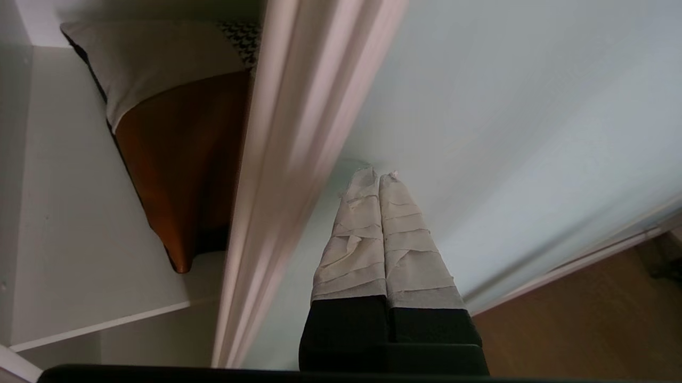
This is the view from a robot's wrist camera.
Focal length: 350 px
Prompt: What's the distance between point column 576, row 339 and point column 165, row 33? In centimetres, please. Roughly is fine.
Response: 156 cm

Prompt: Find the real distance, not the image one, between point column 105, row 248 and point column 191, row 214. In centimetres, please. Roughly is fine.
Response: 12 cm

Prompt: Depth reading at point column 576, row 339? In centimetres, please. Roughly is fine.
Response: 126 cm

Prompt: Which is farther away in this picture, point column 165, row 33 or point column 602, row 348?
Response: Point column 602, row 348

Prompt: Point column 110, row 121 is it farther from camera than point column 24, row 332? Write 1 for yes and 0 for no.
Response: 1

Prompt: Find the depth of point column 105, row 248. In centimetres, please. Roughly is fine.
Response: 41 cm

